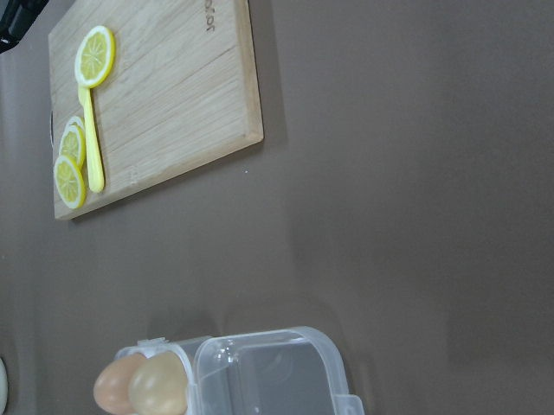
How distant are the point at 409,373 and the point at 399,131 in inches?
4.83

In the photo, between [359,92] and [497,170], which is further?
[359,92]

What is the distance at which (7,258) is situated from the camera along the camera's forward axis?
2.137 ft

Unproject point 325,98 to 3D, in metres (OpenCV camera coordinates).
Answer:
(0.029, -0.065, 0.239)

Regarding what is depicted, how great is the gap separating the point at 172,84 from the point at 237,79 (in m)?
0.08

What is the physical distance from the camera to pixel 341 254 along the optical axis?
0.23 m

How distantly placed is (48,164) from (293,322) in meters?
0.45

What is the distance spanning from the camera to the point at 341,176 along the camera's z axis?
23.0 centimetres

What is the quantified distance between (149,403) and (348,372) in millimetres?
132

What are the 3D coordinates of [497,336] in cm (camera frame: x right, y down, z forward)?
(9.6, 5.7, 17.5)

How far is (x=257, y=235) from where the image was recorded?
27.3 centimetres

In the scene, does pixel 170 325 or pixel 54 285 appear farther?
pixel 54 285

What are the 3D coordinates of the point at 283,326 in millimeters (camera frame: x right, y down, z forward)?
(3, 77, 255)

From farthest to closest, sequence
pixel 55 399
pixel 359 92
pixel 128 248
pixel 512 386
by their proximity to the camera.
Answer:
pixel 55 399 > pixel 128 248 > pixel 359 92 > pixel 512 386

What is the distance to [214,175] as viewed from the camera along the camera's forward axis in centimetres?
30.6

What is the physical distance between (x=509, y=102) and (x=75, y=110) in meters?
0.42

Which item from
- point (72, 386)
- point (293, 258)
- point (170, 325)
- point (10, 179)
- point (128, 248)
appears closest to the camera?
point (293, 258)

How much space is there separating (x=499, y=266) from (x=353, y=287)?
2.97 inches

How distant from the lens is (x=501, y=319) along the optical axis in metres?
0.17

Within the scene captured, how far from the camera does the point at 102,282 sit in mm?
423

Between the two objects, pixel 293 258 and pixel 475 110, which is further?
pixel 293 258

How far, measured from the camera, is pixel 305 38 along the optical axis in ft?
0.82

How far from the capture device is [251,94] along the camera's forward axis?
0.879 feet
